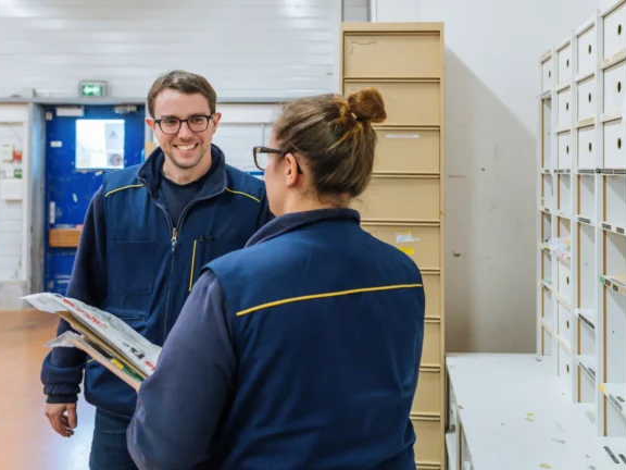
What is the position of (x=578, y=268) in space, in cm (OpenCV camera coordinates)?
(116, 14, 253)

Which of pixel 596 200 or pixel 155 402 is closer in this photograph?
pixel 155 402

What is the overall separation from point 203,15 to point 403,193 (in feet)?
13.4

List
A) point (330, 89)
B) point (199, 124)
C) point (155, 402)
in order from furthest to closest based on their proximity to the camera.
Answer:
1. point (330, 89)
2. point (199, 124)
3. point (155, 402)

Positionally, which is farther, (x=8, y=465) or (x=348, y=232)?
(x=8, y=465)

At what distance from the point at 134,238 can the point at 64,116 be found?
568 cm

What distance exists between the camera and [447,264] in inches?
147

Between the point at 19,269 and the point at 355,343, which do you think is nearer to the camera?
the point at 355,343

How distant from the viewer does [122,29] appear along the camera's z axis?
651 cm

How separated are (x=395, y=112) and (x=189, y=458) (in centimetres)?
271

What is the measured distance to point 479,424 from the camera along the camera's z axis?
2.34 metres

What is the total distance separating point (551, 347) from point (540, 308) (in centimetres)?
23

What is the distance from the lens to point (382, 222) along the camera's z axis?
3382 mm

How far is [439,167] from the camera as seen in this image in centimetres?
334

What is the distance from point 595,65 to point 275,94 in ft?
14.7

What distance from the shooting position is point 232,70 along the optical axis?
6426 millimetres

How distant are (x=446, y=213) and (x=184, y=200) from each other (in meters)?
2.38

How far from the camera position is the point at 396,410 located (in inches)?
40.6

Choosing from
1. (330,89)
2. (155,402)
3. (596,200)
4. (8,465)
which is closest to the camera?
(155,402)

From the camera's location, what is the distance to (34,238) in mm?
6673

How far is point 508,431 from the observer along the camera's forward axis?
7.44ft

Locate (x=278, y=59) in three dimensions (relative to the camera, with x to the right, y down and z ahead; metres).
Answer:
(-0.37, -1.90, 6.40)

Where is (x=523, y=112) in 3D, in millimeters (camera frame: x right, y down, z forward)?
(1333, -775, 3683)
